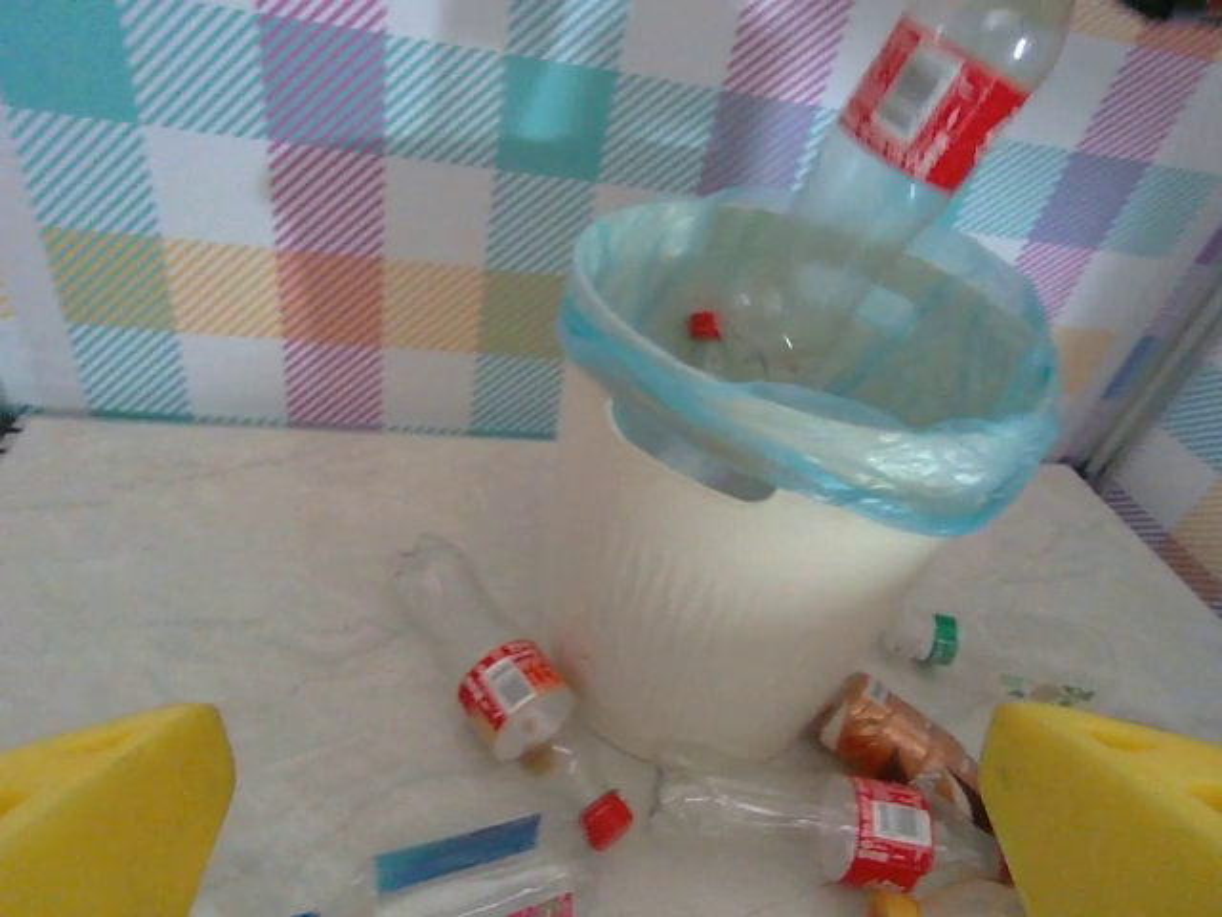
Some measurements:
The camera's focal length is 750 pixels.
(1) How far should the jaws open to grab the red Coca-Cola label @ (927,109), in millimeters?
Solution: Probably around 58 millimeters.
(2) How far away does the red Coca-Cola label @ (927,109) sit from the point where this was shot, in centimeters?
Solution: I'd say 29.5 centimeters.
